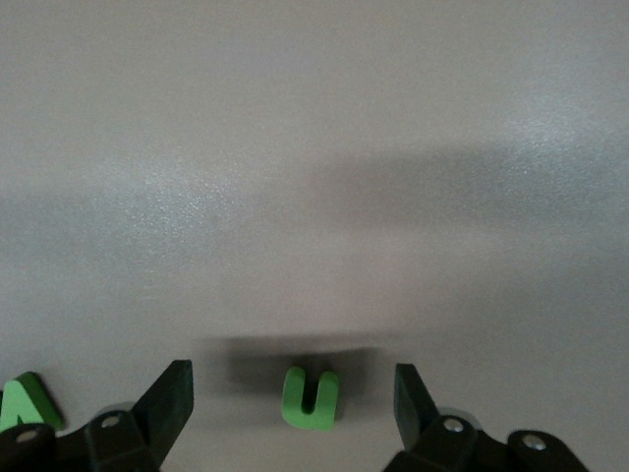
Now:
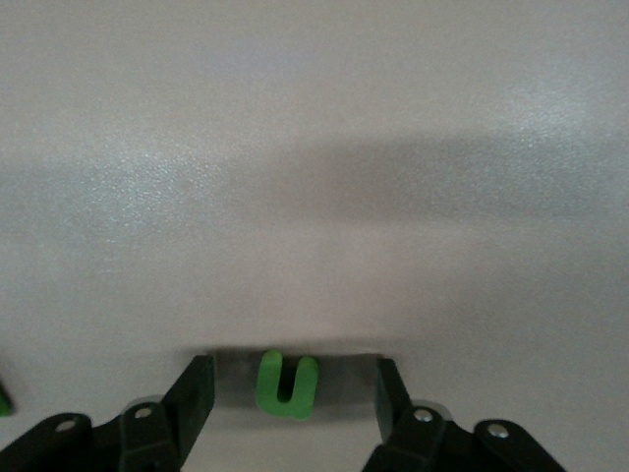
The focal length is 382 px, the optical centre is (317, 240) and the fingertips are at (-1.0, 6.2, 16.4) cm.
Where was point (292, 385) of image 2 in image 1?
[314, 398]
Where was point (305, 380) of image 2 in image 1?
[326, 393]
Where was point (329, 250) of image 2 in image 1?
[343, 261]
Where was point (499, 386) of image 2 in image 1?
[510, 396]
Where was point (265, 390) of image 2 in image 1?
[290, 403]
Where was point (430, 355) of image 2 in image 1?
[444, 364]
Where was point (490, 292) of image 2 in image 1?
[496, 308]
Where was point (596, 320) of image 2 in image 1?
[598, 331]
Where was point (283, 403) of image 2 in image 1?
[307, 415]
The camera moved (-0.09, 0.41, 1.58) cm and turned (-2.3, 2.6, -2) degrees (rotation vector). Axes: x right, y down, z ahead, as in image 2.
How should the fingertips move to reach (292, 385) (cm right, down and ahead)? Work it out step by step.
Same point in image 1: (314, 398)
Lens distortion: small
With the camera's turn undone = (314, 398) rotated by (2.3, -2.6, 2) degrees = (292, 380)
Disparity in y = 380 - 385 = -5 px, too small to triangulate
Estimated depth ≈ 15.8 cm
Right of the camera = (x - centre x) * depth / focal length = (292 - 317) * 15.8 / 382 = -1.0 cm
Down from the camera = (y - centre y) * depth / focal length = (385 - 240) * 15.8 / 382 = 6.0 cm
From the fingertips = (right, down, depth) - fingertips = (-1.0, 6.0, 15.8) - (-1.0, 6.2, 16.4) = (0.0, -0.2, -0.6) cm
Between the fingers? yes
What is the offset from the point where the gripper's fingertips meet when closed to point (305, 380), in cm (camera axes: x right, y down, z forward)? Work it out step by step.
Same point in image 1: (326, 393)
Lens distortion: small
With the camera's turn undone = (326, 393) rotated by (2.3, -2.6, 2) degrees = (304, 375)
Disparity in y = 375 - 380 = -5 px, too small to triangulate
Estimated depth ≈ 15.0 cm
Right of the camera = (x - centre x) * depth / focal length = (305 - 317) * 15.0 / 382 = -0.5 cm
Down from the camera = (y - centre y) * depth / focal length = (380 - 240) * 15.0 / 382 = 5.5 cm
From the fingertips = (right, down, depth) - fingertips = (-0.5, 5.5, 15.0) - (-1.0, 6.2, 16.4) = (0.5, -0.7, -1.4) cm
Between the fingers? yes
